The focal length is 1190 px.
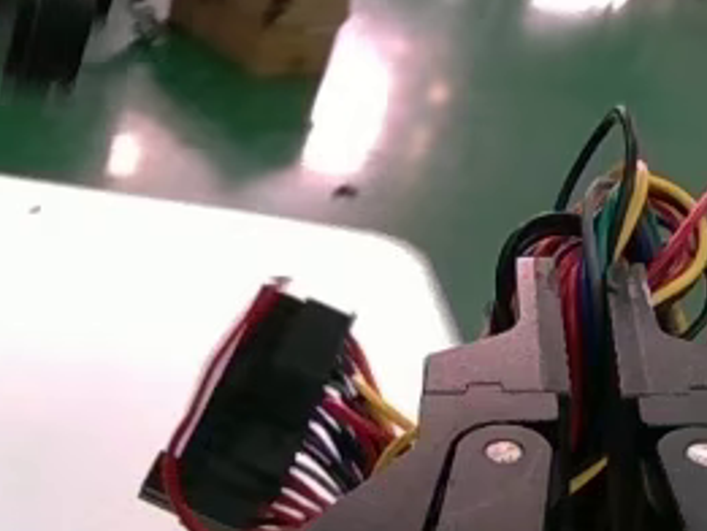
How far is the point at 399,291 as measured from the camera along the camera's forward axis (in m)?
1.05

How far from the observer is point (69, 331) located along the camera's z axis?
2.895 feet

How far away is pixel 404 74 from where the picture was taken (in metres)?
3.40

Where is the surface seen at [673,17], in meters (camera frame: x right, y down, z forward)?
(1.311, -1.014, 4.722)

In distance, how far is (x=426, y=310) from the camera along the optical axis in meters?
1.04

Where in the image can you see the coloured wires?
[621,228]

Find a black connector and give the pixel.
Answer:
(253, 415)

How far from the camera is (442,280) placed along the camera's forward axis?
2500 mm

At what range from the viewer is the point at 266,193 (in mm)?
2598

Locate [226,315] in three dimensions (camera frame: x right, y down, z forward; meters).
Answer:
(-0.097, 0.040, 0.953)

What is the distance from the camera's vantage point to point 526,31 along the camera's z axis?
13.258 ft

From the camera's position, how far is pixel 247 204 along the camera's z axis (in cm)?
253.2
